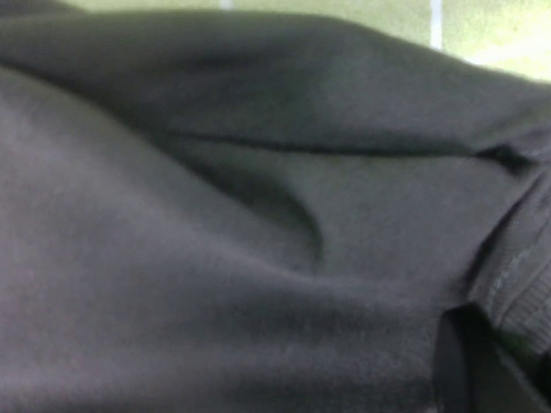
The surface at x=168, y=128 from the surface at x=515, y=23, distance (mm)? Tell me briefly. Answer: 83 mm
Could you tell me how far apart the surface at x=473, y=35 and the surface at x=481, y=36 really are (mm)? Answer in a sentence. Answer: They're about 2 mm apart.
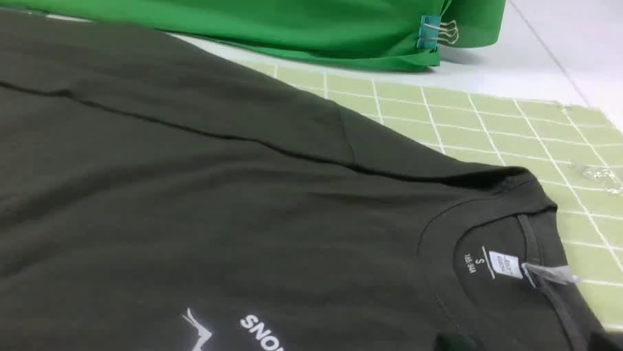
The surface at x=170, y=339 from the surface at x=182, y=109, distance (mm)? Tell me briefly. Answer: 246 mm
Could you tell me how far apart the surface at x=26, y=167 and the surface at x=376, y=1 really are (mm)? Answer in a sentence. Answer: They're about 391 mm apart.
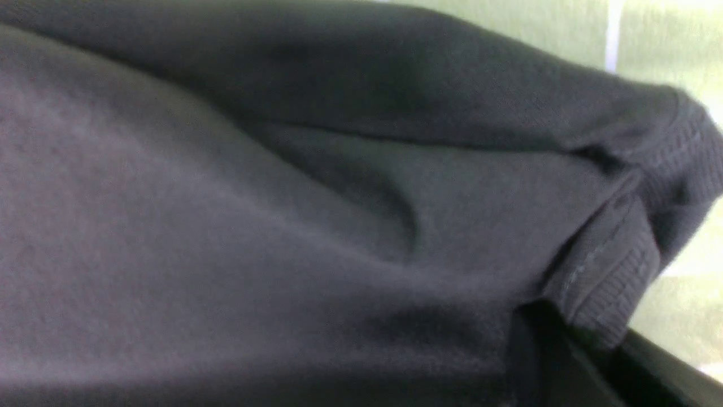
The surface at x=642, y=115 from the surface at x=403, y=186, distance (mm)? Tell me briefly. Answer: 50 mm
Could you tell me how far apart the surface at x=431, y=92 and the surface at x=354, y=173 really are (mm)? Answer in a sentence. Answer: They're about 24 mm apart.
